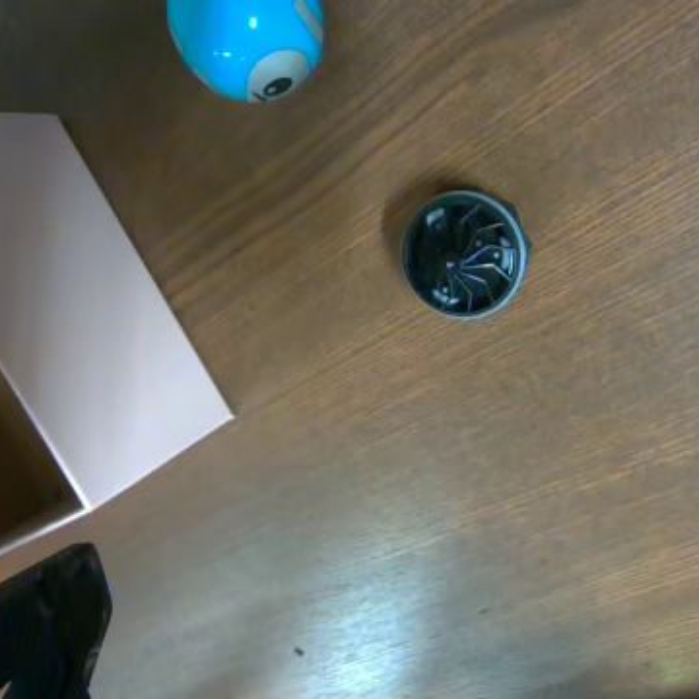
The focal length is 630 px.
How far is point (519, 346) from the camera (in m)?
0.285
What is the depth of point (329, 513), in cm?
35.2
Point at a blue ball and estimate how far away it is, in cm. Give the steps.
Pixel: (245, 39)
Opposite edges: (179, 51), (321, 51)
Size in the image = 321 - 179 = 142 px
Actual size ≈ 5.4 cm
Depth = focal length * actual size / size in the image = 630 * 5.4 / 142 = 24.0 cm
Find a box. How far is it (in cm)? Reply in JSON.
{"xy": [12, 280], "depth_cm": 27.1}
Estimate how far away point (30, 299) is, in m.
0.275
